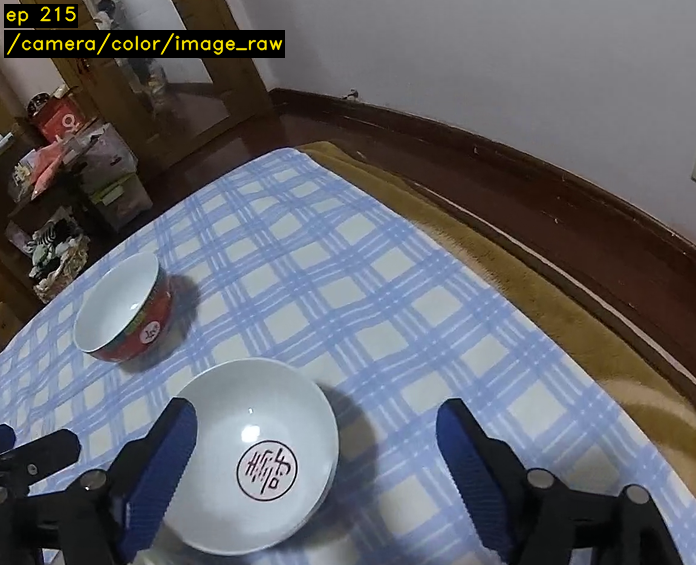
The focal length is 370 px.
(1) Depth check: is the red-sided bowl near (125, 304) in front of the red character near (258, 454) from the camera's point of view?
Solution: No
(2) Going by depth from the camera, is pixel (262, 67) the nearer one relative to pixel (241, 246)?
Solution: No
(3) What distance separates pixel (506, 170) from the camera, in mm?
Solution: 1039 mm
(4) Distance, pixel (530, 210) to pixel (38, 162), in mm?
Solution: 1514 mm
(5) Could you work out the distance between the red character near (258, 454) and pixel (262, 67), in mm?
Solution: 2162 mm
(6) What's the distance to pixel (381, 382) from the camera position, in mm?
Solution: 236 mm
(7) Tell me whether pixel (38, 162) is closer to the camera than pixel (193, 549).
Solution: No
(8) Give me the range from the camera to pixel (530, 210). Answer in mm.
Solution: 941 mm
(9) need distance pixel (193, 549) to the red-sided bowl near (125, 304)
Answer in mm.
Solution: 247 mm
